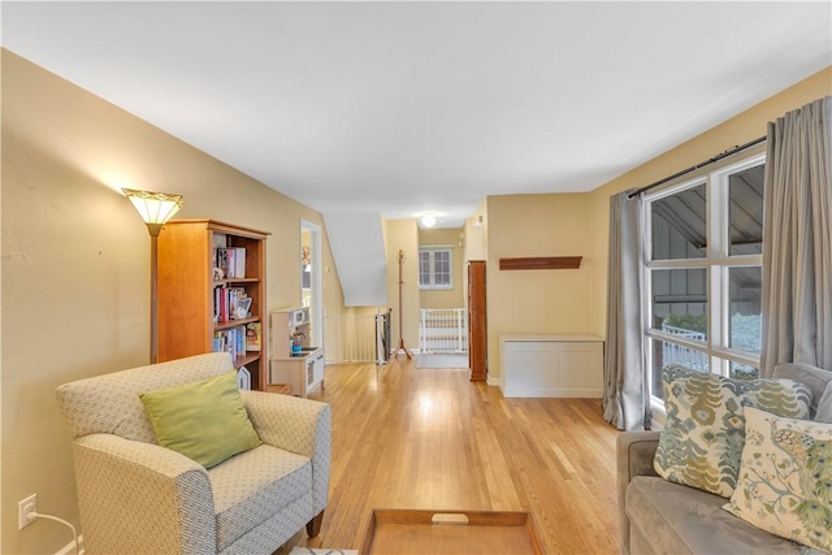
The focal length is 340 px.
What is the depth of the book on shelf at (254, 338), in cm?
293.9
